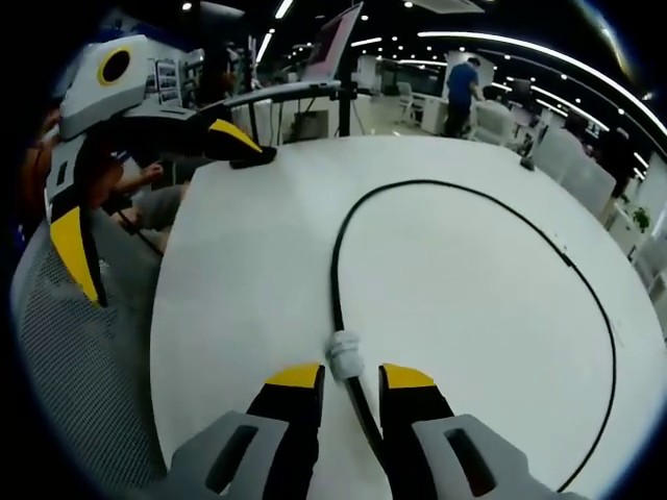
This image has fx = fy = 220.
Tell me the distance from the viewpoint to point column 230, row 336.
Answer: approx. 0.155 metres
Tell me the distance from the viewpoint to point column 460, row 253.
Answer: approx. 0.227 metres
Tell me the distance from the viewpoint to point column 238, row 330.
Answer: approx. 0.159 metres
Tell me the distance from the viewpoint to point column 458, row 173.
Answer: approx. 0.390 metres
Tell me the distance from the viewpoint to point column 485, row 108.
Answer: approx. 1.609 metres
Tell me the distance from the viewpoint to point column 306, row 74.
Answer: approx. 0.489 metres
